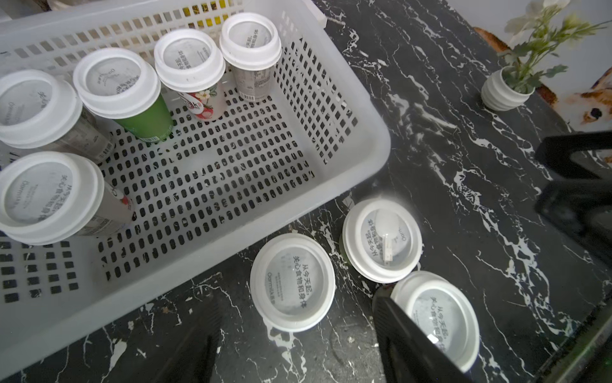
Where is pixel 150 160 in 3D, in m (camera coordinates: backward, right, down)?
(-0.266, -0.184, -0.031)

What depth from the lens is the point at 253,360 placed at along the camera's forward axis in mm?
216

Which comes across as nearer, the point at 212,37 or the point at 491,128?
the point at 212,37

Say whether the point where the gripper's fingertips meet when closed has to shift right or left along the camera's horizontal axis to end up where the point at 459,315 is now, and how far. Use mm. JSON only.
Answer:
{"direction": "right", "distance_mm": 136}

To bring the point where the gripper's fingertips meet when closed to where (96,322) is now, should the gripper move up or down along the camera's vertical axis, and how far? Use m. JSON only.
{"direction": "down", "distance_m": 0.026}

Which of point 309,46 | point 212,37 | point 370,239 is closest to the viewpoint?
point 370,239

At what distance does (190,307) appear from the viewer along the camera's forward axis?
22.4cm

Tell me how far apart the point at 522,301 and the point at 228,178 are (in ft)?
1.284

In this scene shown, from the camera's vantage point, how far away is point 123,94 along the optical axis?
19.9cm

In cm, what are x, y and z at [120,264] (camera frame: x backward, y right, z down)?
(-22.4, -18.7, 7.6)

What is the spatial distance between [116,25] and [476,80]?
0.530 meters

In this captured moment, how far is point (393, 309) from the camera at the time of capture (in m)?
0.081

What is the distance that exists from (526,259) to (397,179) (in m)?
0.192

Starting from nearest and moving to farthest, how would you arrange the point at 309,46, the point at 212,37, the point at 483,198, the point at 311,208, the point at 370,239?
1. the point at 311,208
2. the point at 370,239
3. the point at 309,46
4. the point at 212,37
5. the point at 483,198

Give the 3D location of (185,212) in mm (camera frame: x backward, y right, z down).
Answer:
(-249, -132, 28)

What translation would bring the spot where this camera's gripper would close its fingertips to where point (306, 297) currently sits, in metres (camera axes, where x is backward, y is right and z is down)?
(-0.084, 0.005, 0.036)

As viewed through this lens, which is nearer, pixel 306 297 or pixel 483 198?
pixel 306 297

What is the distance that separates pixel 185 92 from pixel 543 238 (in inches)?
19.30

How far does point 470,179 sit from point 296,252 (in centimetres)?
28.9

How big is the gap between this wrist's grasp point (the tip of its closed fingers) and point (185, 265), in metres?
0.090

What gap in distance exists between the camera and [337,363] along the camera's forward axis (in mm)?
223

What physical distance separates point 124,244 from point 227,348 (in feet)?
0.492

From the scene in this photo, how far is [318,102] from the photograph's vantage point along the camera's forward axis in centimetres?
25.5

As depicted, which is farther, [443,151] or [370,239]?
[443,151]

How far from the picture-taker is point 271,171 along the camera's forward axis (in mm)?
277

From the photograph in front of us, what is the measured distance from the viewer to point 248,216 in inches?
10.07

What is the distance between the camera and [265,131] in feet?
0.984
